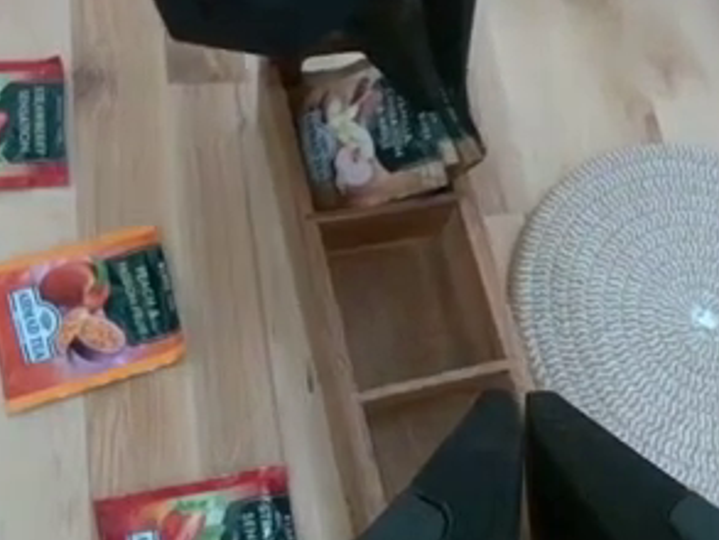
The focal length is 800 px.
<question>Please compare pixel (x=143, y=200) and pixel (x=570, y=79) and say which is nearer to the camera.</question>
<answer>Pixel (x=143, y=200)</answer>
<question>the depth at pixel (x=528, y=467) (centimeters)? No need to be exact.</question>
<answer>~9 cm</answer>
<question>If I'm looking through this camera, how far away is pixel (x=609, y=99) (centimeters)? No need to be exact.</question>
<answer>~44 cm</answer>
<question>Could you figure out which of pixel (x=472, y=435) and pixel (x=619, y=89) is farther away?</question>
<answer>Pixel (x=619, y=89)</answer>
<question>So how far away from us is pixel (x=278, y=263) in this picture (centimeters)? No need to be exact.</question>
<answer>~37 cm</answer>
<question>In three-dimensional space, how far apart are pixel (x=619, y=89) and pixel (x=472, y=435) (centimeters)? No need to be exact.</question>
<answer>~40 cm</answer>
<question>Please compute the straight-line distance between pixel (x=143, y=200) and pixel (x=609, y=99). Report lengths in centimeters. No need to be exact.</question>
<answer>~25 cm</answer>
